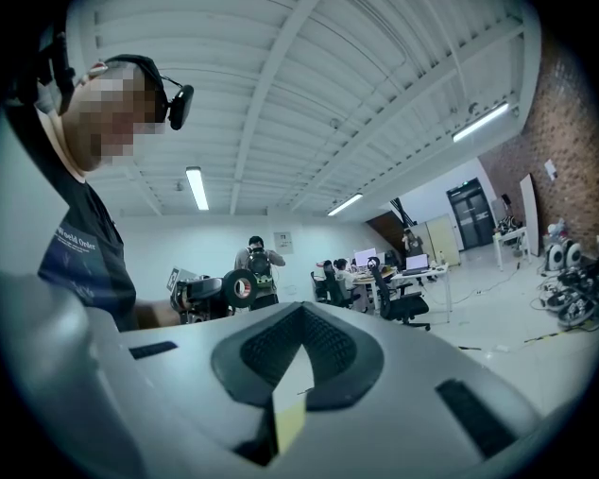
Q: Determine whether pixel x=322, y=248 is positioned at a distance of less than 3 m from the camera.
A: No.
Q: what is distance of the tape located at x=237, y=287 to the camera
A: 0.22 m.
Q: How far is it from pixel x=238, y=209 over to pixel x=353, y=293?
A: Estimated: 3.25 m.
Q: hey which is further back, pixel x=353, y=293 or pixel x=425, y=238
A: pixel x=425, y=238
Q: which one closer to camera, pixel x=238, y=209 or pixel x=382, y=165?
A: That's pixel x=382, y=165.
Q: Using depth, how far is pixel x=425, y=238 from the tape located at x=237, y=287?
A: Roughly 6.05 m in a straight line.
